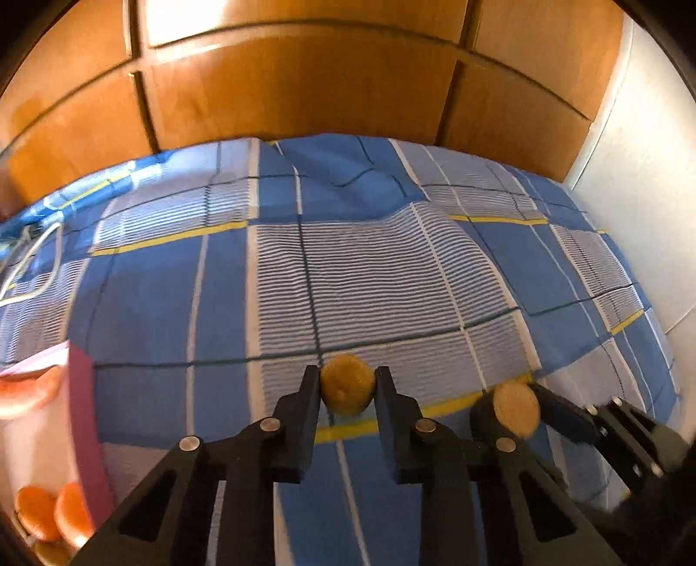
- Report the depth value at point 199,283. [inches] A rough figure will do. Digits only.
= 6
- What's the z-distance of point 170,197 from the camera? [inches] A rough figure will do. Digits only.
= 8
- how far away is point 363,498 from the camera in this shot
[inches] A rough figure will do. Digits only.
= 4
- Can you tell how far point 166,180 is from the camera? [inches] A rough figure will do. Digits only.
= 8
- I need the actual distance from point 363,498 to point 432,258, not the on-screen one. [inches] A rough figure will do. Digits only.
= 6
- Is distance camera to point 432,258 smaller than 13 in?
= Yes.
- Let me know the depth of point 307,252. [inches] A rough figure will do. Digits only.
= 7
